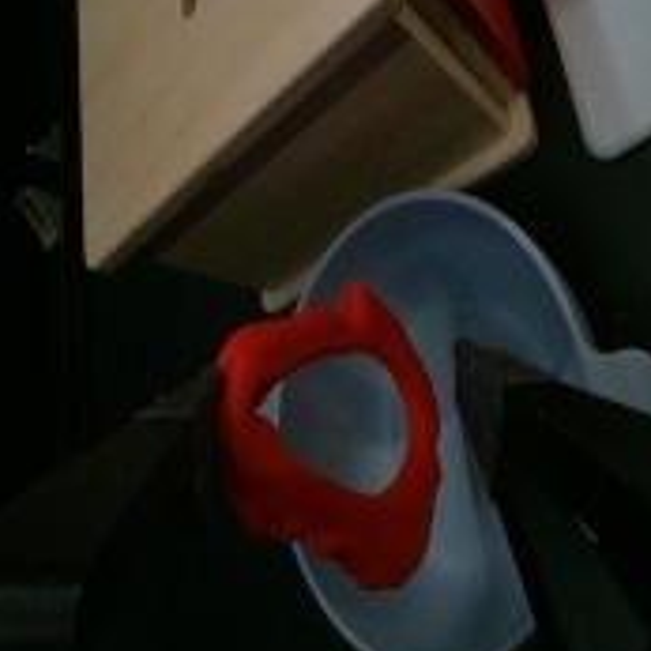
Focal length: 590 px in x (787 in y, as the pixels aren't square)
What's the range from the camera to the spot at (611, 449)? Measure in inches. Depth: 3.5 inches.
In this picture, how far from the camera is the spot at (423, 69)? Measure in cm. Roughly 17.9 centimeters.
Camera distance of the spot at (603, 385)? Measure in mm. 152 millimeters, roughly.
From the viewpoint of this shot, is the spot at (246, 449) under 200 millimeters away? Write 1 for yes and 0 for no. 1
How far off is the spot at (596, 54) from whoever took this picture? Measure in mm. I'd estimate 206 millimeters.
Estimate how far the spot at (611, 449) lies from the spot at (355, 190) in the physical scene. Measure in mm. ~151 millimeters
